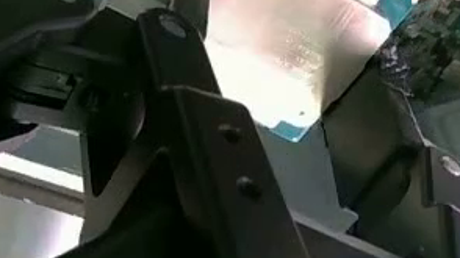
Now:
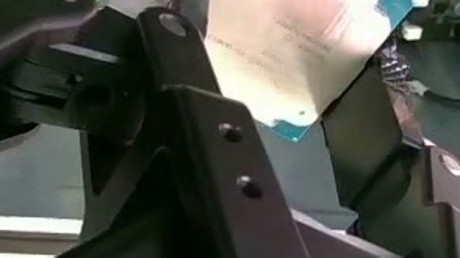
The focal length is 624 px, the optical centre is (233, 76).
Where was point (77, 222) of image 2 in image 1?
out of view
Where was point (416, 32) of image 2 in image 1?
hidden
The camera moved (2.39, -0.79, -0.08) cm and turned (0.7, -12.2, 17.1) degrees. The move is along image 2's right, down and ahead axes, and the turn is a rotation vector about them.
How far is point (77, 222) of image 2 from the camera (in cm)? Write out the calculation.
In image 1: out of view, so can't triangulate
Depth by eye ≈ 22.2 cm
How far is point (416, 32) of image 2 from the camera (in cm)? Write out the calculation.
In image 1: hidden, so can't triangulate
Depth by eye ≈ 32.4 cm
